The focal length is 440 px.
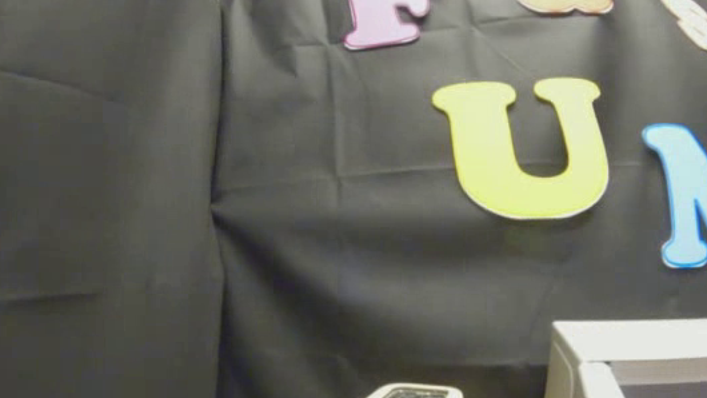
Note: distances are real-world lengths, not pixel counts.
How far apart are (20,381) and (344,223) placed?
25.92 inches

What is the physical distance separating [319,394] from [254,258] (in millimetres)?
357

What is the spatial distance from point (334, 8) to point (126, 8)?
53.0cm

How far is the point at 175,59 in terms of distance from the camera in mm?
891

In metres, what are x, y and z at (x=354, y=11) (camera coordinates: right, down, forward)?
(0.032, -0.574, 1.048)

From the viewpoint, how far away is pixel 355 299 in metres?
0.794

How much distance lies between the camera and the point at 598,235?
708 millimetres

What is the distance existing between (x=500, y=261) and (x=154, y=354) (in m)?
0.664

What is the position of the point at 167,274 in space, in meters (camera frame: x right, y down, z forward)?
(-0.347, 0.153, 0.730)

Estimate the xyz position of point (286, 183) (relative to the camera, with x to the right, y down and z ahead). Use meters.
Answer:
(-0.142, -0.039, 0.906)

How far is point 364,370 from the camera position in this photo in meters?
0.765

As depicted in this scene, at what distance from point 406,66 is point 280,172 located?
40.5 centimetres

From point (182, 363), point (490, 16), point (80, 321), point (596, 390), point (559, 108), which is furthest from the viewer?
point (490, 16)

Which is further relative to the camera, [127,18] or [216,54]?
[216,54]

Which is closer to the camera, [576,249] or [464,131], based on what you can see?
[576,249]

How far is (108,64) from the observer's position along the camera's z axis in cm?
70.0

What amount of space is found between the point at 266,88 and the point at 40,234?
2.205ft

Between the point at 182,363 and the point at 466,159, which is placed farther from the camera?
the point at 466,159

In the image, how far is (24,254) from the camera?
0.472m

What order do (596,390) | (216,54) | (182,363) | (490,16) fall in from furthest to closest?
(216,54) > (490,16) > (182,363) > (596,390)

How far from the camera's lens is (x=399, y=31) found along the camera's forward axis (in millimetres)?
991

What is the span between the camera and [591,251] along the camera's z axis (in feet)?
2.317

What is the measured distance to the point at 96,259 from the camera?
1.939ft
